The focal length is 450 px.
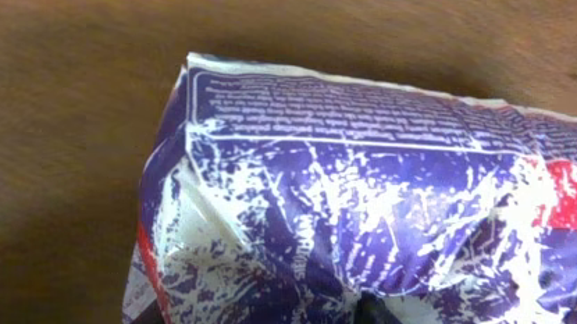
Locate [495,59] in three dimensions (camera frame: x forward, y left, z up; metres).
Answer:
(0.143, -0.064, 0.032)

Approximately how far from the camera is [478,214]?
7.8 cm

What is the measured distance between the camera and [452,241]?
0.077 meters

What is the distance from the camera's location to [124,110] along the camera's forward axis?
0.121m

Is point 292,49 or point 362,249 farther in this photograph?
point 292,49

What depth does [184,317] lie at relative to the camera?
2.73 inches

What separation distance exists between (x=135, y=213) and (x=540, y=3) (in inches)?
5.47

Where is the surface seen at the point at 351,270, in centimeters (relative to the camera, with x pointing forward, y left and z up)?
(7.3, -1.0, -1.7)

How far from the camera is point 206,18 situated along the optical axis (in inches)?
4.90

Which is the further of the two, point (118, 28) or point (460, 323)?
point (118, 28)

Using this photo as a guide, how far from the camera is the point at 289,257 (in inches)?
2.76

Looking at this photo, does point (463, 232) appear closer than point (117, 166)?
Yes

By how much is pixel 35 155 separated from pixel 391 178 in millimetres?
95

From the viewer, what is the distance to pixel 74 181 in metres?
0.119

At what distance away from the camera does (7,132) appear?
115 mm

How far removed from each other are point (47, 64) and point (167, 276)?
0.079m

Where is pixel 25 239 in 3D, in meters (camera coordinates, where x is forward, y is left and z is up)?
(0.116, 0.071, -0.021)

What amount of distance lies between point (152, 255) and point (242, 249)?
1.4 cm

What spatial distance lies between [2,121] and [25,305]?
1.96 inches

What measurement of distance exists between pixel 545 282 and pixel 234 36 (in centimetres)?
9.4

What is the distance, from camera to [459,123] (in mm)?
82
